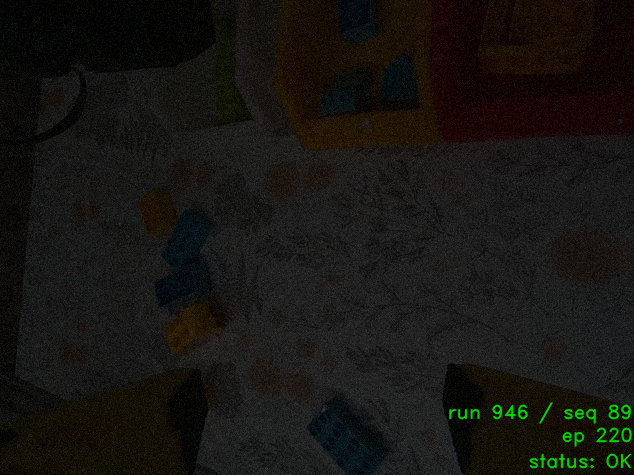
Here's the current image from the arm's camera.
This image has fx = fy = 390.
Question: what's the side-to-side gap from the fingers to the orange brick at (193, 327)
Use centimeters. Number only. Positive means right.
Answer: -12.5

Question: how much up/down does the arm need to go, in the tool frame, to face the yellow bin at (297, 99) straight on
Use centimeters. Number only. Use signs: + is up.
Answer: +4.1

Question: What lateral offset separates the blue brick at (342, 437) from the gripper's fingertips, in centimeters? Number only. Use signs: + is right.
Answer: +1.9

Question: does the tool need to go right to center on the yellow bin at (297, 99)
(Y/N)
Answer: N

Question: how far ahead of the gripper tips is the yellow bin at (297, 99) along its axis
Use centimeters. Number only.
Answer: 26.0

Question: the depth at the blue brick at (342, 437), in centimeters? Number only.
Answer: 31.9

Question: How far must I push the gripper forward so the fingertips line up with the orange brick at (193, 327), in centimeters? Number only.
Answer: 24.1

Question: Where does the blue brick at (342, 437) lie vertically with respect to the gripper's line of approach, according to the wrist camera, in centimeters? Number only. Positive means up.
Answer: -21.4

